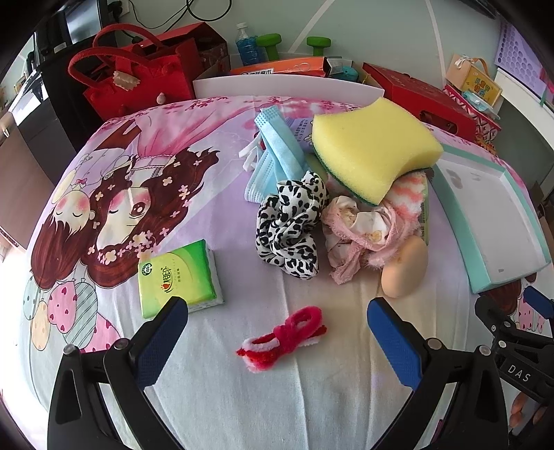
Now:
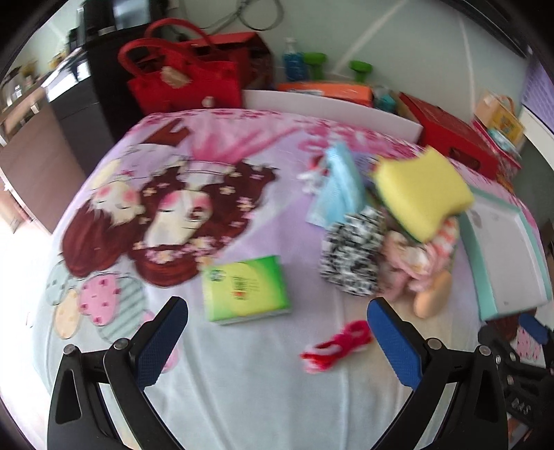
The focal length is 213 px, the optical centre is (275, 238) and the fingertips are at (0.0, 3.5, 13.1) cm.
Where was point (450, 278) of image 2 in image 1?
[425, 246]
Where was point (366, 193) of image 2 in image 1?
[309, 159]
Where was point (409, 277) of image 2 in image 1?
[363, 249]
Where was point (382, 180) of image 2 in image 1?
[316, 136]
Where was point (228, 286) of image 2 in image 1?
[157, 279]
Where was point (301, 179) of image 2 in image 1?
[241, 156]
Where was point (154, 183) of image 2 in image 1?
[103, 187]
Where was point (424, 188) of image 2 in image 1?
[370, 138]
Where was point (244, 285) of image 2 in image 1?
[170, 276]
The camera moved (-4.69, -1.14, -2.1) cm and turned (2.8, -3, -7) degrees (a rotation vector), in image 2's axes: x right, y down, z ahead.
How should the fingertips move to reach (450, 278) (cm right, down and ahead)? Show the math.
Same point in image 1: (425, 246)
Lens distortion: too large to triangulate
Depth ≈ 14.8 cm
Right of the camera ≈ 16.5 cm
Down from the camera ≈ 3.8 cm
From the fingertips = (right, down, depth) − fingertips = (16.5, 3.8, 14.8) − (0.0, 3.5, 13.1) = (16.5, 0.3, 1.7) cm
Would the fingertips close on that exact spot? no
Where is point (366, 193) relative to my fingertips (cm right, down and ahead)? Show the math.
Same point in image 1: (309, 159)
Lens distortion: too large to triangulate
Depth ≈ 19.6 cm
Right of the camera ≈ 9.1 cm
Down from the camera ≈ -4.5 cm
From the fingertips = (right, down, depth) − fingertips = (9.1, -4.5, 19.6) − (0.0, 3.5, 13.1) = (9.1, -8.0, 6.5) cm
Would the fingertips close on that exact spot? no
